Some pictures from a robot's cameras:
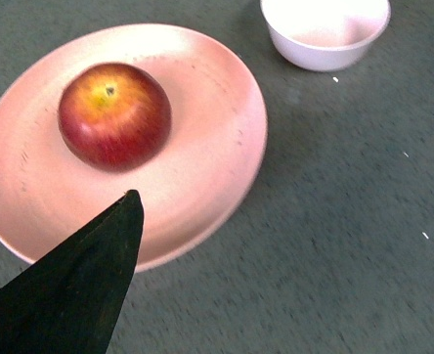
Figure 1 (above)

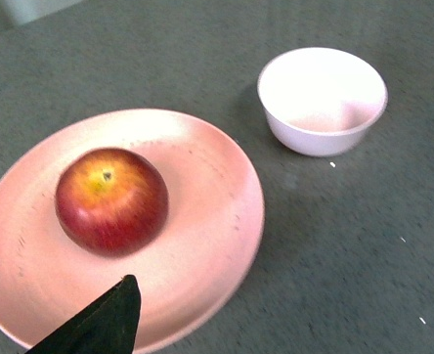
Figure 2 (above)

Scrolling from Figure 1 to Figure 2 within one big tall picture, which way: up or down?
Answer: Up.
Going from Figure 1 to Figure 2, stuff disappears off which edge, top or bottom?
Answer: Bottom.
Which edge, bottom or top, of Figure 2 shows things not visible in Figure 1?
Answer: Top.
